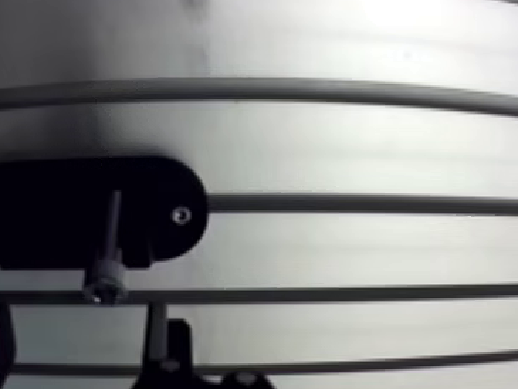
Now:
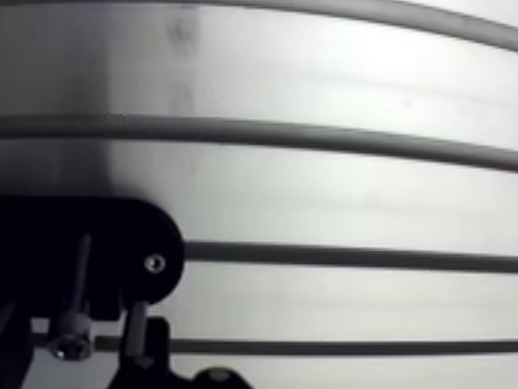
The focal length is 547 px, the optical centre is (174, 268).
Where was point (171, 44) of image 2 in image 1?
[183, 11]
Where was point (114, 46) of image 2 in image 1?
[132, 15]
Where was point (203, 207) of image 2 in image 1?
[224, 161]
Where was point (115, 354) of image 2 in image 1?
[148, 307]
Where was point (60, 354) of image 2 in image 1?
[96, 299]
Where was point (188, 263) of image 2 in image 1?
[211, 214]
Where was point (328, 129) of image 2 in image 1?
[337, 83]
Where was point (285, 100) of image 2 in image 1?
[295, 57]
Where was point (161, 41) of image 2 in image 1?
[175, 9]
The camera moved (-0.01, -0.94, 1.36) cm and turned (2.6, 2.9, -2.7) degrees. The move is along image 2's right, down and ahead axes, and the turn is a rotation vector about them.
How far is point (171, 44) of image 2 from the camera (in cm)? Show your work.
In image 1: (183, 11)
Lens distortion: too large to triangulate
Depth by eye ≈ 17.2 cm
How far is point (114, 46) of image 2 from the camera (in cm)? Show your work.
In image 1: (132, 15)
Lens distortion: too large to triangulate
Depth by eye ≈ 17.2 cm
